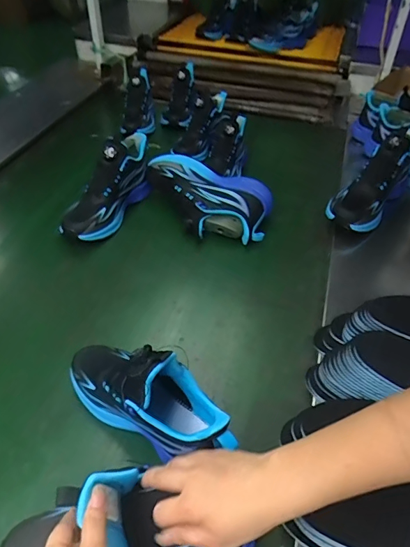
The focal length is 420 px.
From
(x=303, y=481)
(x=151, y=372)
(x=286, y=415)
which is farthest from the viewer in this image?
(x=286, y=415)

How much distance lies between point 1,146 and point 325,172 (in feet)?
3.610

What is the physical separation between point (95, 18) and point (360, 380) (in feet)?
4.654

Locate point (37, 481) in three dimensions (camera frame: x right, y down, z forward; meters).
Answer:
(-0.200, 0.249, 0.503)

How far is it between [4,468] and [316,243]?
627 mm

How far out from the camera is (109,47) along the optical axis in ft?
4.923

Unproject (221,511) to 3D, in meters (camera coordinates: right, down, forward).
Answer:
(0.013, 0.186, 0.329)

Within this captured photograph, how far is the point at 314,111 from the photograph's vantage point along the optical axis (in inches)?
53.41

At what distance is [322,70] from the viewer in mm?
1461

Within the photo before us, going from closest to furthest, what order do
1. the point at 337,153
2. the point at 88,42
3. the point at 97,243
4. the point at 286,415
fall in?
the point at 286,415, the point at 97,243, the point at 337,153, the point at 88,42

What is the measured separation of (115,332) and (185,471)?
1.084 ft

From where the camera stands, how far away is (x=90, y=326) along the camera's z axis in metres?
0.660

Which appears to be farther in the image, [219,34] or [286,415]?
[219,34]

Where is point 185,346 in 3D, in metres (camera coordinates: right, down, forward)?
(-0.029, 0.111, 0.640)

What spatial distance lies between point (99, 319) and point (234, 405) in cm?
24.8

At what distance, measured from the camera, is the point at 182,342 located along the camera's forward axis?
64.5cm

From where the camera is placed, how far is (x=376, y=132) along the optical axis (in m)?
1.062

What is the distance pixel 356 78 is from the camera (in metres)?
1.447

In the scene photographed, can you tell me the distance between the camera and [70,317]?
668 millimetres

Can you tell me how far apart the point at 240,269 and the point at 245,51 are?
3.495 ft

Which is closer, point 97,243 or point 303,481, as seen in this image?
point 303,481

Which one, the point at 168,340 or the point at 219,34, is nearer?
the point at 168,340

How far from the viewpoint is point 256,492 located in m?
0.329
